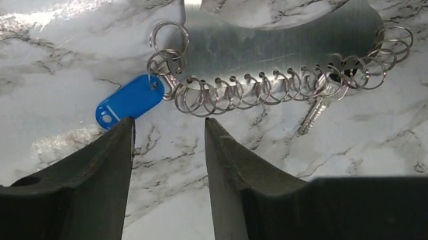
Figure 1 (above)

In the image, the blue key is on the left.
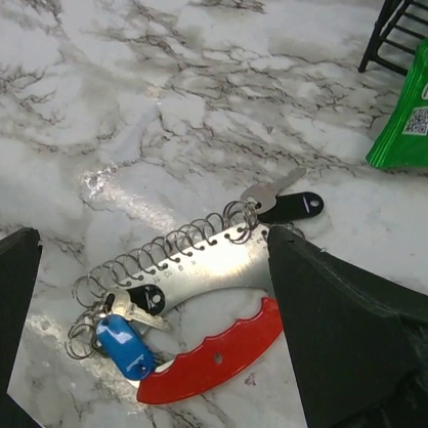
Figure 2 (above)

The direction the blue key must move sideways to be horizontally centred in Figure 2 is right.
